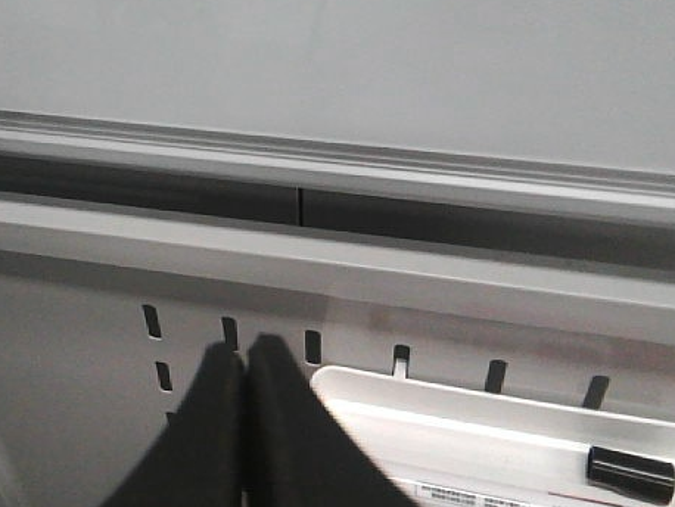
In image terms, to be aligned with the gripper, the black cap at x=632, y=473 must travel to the left.
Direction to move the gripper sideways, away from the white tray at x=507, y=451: left.
